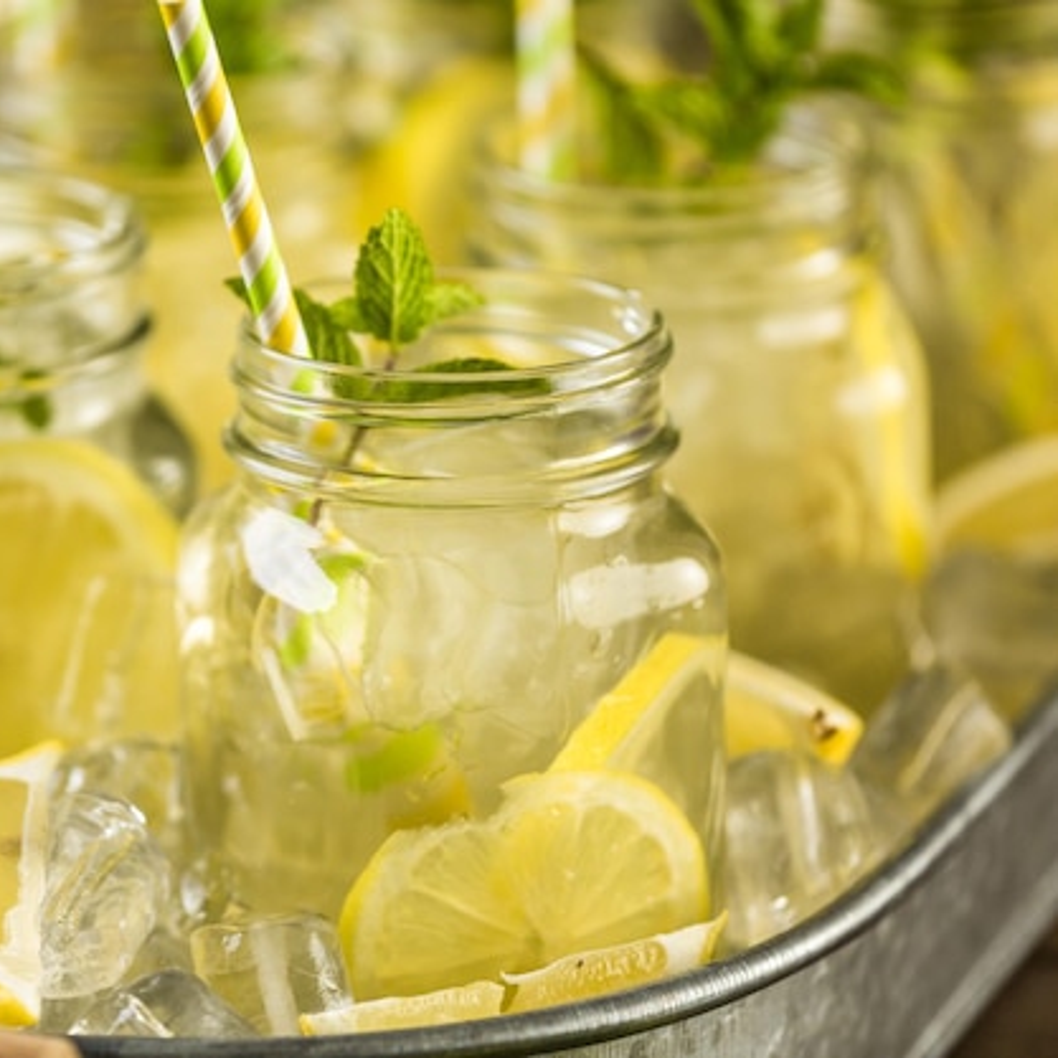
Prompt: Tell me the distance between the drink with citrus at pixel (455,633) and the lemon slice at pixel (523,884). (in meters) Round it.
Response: Around 0.04 m.

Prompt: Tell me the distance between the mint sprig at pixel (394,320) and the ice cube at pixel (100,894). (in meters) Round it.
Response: Around 0.11 m.

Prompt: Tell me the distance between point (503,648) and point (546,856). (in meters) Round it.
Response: Around 0.03 m.

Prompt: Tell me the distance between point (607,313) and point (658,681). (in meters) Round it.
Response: Around 0.07 m.

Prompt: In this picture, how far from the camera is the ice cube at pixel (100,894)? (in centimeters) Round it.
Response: About 57 cm.

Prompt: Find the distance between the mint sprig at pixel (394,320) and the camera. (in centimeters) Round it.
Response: Approximately 60 cm.

